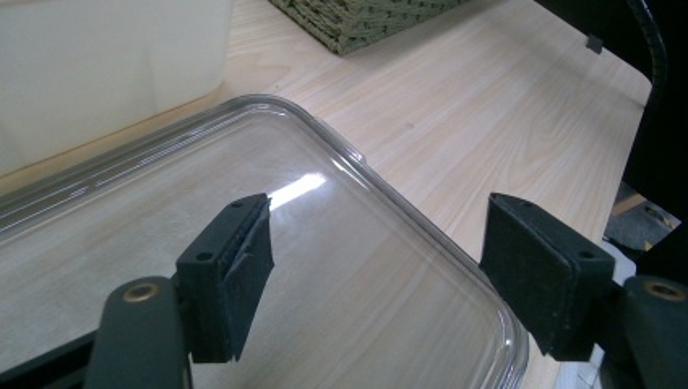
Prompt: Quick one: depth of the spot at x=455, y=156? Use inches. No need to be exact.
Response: 10in

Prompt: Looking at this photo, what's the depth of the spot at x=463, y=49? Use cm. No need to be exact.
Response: 34cm

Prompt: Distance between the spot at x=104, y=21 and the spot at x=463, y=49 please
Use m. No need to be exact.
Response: 0.30m

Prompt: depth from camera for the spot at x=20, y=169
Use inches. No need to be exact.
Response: 6in

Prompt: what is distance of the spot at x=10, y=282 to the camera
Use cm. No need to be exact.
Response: 13cm

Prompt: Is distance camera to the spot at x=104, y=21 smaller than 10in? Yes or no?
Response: yes

